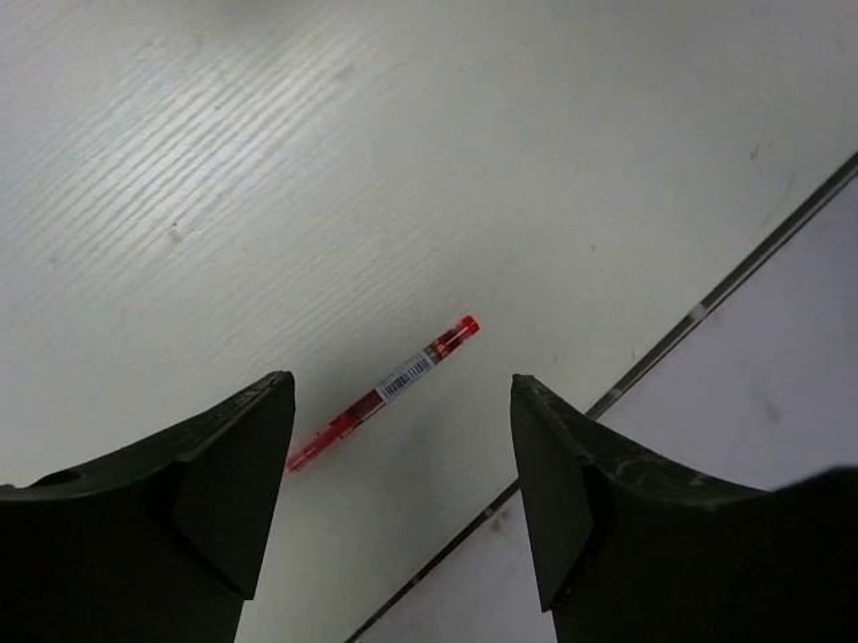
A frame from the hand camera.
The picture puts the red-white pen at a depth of 10.2 inches.
